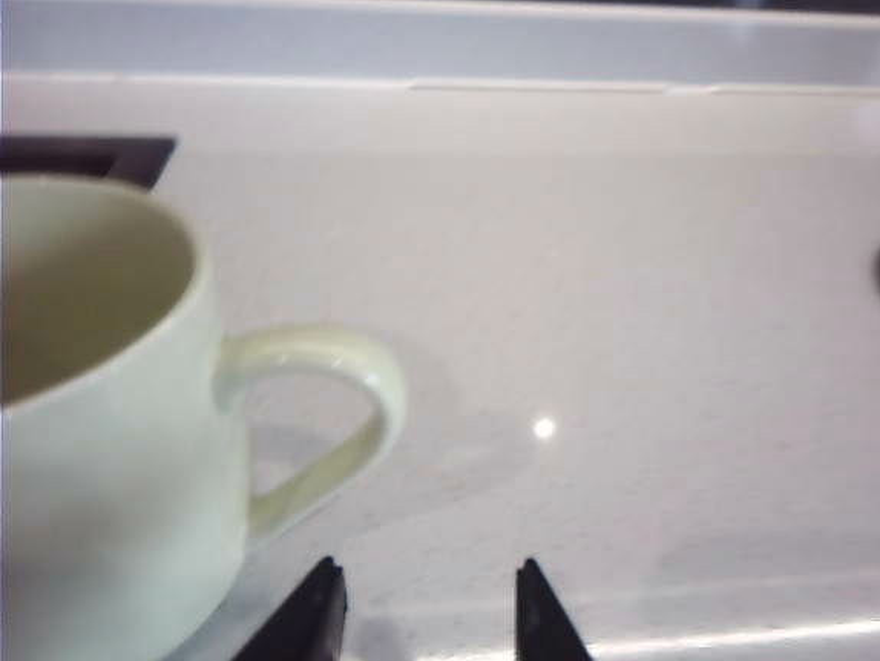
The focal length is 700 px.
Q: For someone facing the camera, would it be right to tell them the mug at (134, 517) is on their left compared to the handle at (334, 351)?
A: No
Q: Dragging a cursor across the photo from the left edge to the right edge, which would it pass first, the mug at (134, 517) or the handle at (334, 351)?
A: The mug
